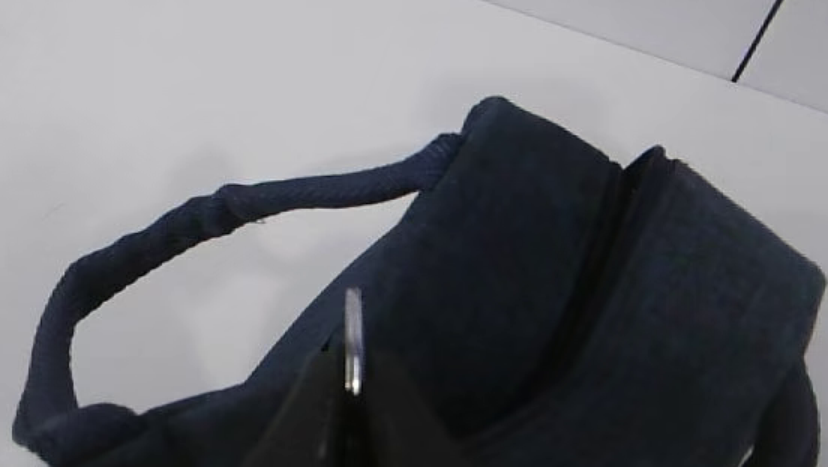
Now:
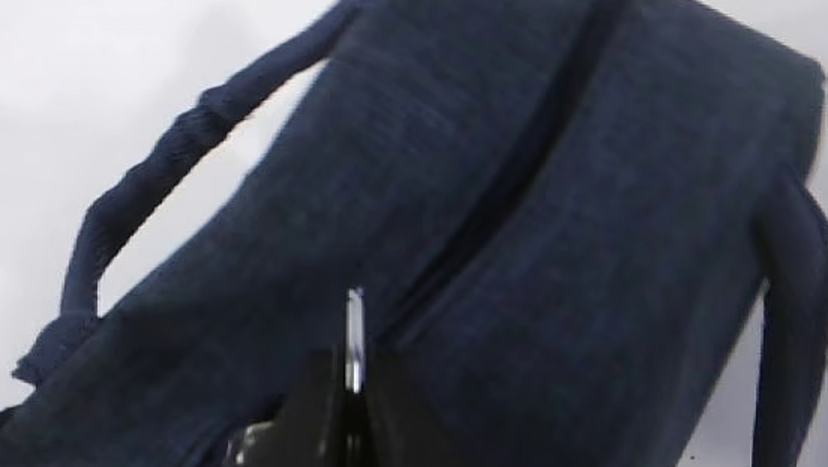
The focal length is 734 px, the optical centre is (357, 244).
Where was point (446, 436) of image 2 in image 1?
on the gripper
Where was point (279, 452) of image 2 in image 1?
on the gripper
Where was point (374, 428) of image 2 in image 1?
on the gripper
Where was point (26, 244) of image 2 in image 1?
out of view
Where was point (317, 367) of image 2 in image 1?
on the gripper
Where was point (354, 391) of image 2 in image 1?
on the gripper
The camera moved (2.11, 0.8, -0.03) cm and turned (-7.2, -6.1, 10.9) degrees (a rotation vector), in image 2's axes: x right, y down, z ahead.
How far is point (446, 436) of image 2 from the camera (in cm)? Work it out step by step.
In image 1: it moves with the camera, so can't triangulate
Estimated depth ≈ 9.0 cm
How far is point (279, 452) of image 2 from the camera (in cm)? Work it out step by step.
In image 1: it moves with the camera, so can't triangulate
Estimated depth ≈ 8.6 cm
